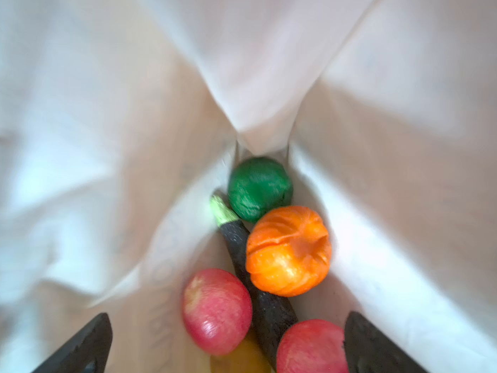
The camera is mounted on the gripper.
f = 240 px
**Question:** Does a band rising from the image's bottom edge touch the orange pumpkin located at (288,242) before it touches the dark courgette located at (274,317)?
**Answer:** no

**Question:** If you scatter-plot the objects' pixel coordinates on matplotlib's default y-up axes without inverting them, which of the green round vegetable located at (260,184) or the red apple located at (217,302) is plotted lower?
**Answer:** the green round vegetable

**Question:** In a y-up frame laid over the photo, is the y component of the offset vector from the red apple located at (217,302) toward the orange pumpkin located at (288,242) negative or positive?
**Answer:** positive

